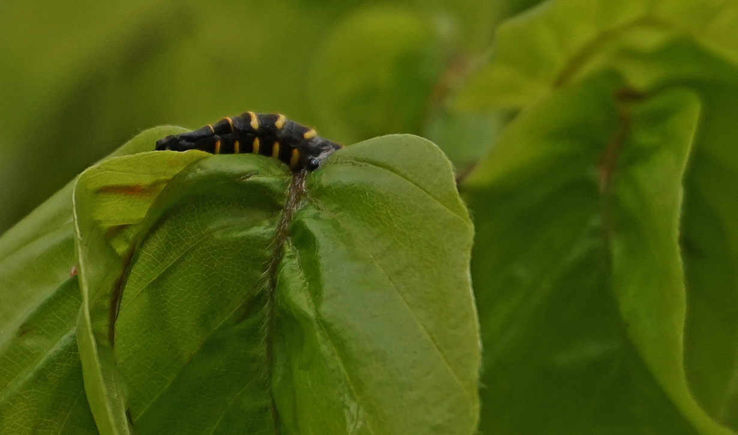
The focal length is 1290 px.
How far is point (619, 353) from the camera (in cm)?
22.3
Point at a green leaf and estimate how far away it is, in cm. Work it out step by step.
Position in the image: (287, 298)
Opposite edges: (84, 313), (468, 286)
Apparent size = sqrt((468 - 84)^2 + (313 - 286)^2) = 385 px
Physical size: about 4.8 cm
Depth = focal length * physical size / apparent size = 1290 * 4.8 / 385 = 16.1 cm
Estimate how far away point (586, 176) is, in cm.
23.0
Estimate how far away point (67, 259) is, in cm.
17.3
